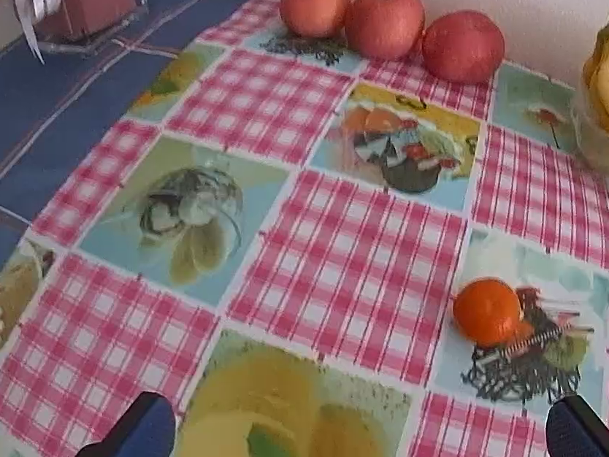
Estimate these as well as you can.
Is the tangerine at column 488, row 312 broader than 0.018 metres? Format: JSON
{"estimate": true}
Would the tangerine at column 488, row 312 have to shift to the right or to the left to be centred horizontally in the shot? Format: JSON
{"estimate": "left"}
